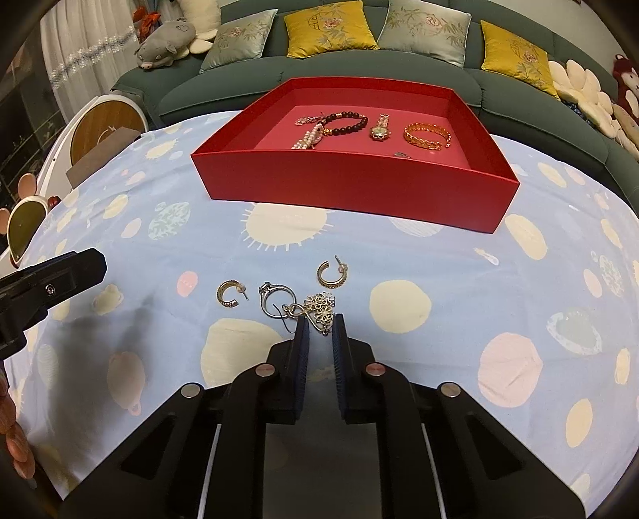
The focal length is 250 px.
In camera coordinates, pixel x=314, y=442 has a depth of 9.1 cm.
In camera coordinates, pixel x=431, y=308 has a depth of 12.6 cm.
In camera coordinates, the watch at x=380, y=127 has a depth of 24.4 cm.
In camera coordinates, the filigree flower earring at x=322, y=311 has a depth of 13.2 cm.
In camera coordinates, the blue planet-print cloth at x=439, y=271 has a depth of 13.9 cm.
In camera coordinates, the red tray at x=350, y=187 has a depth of 15.7 cm.
